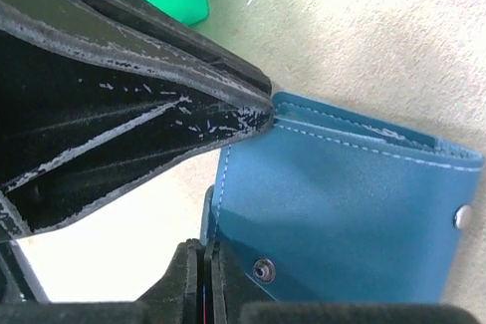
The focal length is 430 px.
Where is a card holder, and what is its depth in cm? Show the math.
Pixel: (351, 209)
Edges: (216, 176), (457, 248)
Size in pixels = √((457 − 216)² + (248 − 176)²) = 252 px
Real size ≈ 7.2 cm
Distance = focal length × real size / size in pixels = 430 × 7.2 / 252 = 12.3 cm
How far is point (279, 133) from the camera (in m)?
0.133
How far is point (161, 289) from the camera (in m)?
0.095
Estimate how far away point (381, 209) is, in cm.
11.8
